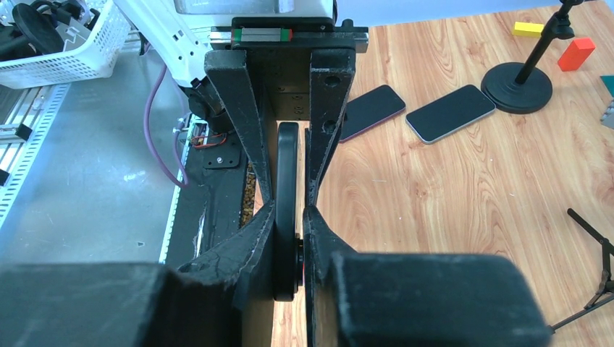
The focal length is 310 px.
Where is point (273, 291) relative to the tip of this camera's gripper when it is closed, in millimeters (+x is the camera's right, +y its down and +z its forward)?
(-5, 26, -35)

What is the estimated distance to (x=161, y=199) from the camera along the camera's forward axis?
21.91 inches

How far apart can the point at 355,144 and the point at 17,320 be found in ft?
1.79

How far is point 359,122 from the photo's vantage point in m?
0.57

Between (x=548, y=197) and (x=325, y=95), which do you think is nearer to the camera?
(x=325, y=95)

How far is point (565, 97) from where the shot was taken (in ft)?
1.78

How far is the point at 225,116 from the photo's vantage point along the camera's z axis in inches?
21.73

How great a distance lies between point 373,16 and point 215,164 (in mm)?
495

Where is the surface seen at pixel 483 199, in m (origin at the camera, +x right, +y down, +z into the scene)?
(0.278, 0.043, 0.479)

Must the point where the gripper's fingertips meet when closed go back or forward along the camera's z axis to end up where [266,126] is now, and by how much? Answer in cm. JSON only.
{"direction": "forward", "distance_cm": 3.6}

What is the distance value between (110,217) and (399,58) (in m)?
0.64

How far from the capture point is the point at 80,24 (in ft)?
2.39

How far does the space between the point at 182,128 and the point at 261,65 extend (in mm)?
519

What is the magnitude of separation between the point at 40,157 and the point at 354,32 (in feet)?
2.50

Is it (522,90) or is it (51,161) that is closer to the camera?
(522,90)

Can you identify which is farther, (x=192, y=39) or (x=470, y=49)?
(x=470, y=49)

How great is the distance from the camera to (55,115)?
0.70 meters

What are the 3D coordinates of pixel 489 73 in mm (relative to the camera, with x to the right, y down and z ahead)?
(345, -183, 571)

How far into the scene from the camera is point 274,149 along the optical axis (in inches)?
8.27

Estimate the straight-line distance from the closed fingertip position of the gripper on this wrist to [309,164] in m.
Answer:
0.05

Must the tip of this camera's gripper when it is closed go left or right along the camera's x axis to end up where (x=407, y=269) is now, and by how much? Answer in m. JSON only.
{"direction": "right", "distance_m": 0.017}

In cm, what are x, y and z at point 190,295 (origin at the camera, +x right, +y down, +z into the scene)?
(-1.6, 1.7, 4.3)

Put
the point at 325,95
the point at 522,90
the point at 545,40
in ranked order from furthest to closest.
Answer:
the point at 522,90, the point at 545,40, the point at 325,95

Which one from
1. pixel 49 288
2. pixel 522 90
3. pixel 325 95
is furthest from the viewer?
pixel 522 90

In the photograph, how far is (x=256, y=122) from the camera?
176 mm

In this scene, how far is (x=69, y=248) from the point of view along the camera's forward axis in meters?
0.54

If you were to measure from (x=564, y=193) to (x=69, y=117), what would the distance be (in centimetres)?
96.2
